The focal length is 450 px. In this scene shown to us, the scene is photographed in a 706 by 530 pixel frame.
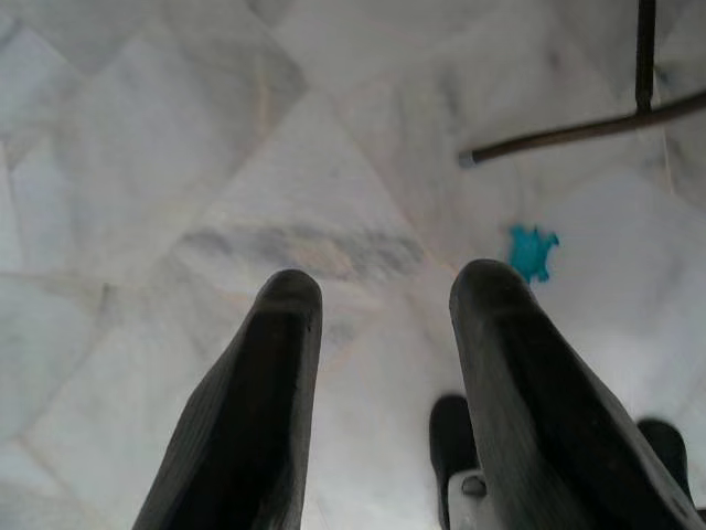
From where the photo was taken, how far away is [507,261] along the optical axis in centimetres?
66.3

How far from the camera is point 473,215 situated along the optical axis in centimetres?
67.9

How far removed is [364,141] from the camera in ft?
2.364

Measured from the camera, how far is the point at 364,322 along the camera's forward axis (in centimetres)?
67.7

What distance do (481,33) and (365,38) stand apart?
0.625 ft

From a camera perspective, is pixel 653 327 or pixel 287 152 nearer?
pixel 653 327

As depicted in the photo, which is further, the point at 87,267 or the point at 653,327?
the point at 87,267

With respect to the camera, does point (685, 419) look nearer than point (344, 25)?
Yes

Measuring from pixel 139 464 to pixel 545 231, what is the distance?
69.3 cm

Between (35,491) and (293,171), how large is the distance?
24.80 inches

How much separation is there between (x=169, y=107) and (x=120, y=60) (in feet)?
0.467

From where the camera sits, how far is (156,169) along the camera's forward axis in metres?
0.785

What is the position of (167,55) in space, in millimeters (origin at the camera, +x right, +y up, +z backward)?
(-340, 384, -834)

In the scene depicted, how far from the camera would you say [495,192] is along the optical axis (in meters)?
0.681

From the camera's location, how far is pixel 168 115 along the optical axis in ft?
2.659

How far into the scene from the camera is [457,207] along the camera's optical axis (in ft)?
2.243

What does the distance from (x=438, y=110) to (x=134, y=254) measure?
0.538 meters

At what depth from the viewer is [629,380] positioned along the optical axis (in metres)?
0.632

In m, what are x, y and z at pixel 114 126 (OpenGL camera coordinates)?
(-0.429, 0.251, -0.821)

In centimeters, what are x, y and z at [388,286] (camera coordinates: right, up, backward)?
(5.0, -2.9, -67.9)

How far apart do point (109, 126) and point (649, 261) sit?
0.903 m
